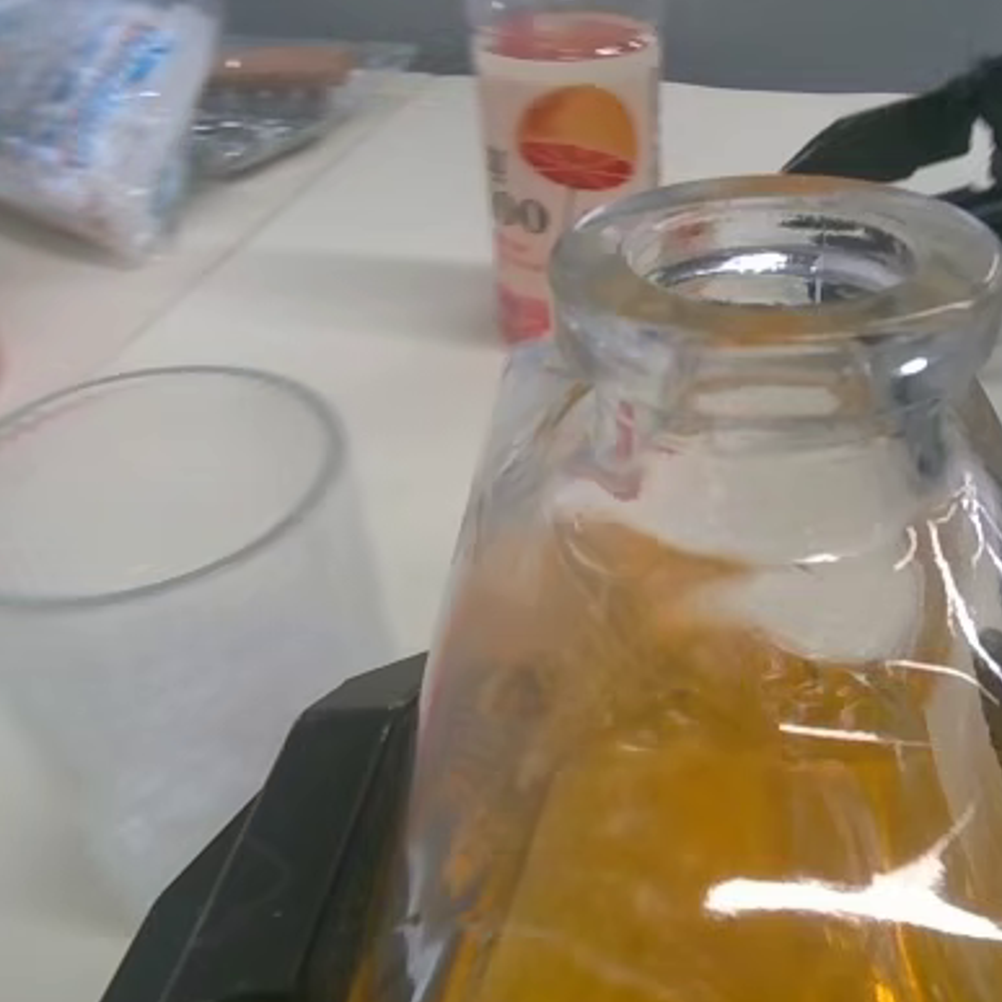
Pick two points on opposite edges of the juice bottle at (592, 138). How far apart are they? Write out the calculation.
Real size ≈ 5.8 cm
Opposite edges: (484, 144), (655, 135)
Size in pixels = √((655 − 484)² + (144 − 135)²) = 171 px
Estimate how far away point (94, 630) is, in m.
0.153
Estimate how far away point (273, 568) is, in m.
0.158
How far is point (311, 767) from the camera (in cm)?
6.9
